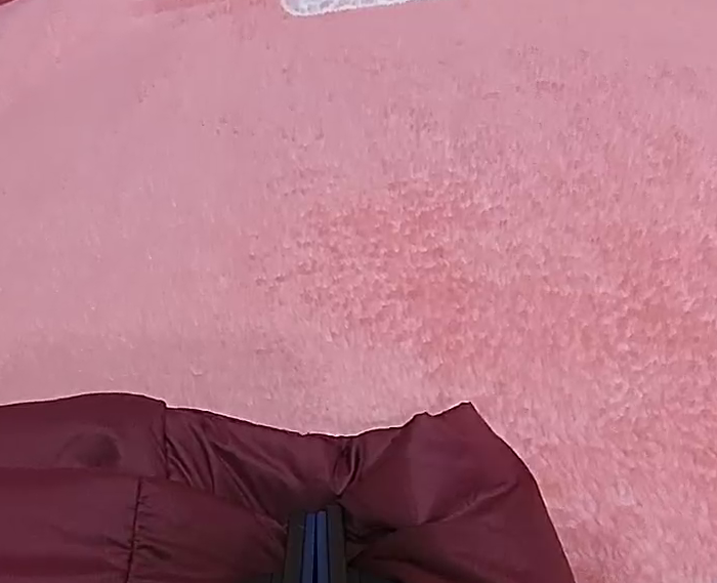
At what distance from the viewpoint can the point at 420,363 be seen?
14.7cm

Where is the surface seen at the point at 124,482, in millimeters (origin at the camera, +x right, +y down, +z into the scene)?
(-51, 41, 127)

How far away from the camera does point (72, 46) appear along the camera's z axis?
1.186 feet

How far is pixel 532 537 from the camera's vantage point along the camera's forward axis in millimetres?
103

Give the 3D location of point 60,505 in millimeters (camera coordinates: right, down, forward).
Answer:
(-66, 46, 124)

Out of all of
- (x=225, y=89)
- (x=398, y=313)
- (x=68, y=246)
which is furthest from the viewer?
(x=225, y=89)

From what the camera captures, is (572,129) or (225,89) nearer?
(572,129)

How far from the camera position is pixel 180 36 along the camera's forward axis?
33.7 cm

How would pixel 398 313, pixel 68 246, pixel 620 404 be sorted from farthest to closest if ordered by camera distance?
1. pixel 68 246
2. pixel 398 313
3. pixel 620 404

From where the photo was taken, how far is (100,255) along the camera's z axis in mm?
203

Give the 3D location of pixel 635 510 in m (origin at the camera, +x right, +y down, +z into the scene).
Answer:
(0.055, 0.041, 0.111)

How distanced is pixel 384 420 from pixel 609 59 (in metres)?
0.205

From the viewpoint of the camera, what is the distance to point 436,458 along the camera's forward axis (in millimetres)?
117

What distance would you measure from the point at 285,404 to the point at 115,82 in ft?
0.801

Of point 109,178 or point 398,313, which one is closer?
point 398,313

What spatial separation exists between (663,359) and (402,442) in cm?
6.6

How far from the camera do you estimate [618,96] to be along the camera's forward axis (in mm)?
228

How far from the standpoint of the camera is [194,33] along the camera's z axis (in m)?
0.336

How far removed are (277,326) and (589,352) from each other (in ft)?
0.258

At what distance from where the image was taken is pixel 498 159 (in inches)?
8.03

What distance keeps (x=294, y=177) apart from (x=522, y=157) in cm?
7.7

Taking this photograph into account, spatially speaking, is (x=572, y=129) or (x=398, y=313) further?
(x=572, y=129)

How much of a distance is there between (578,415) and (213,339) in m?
0.093
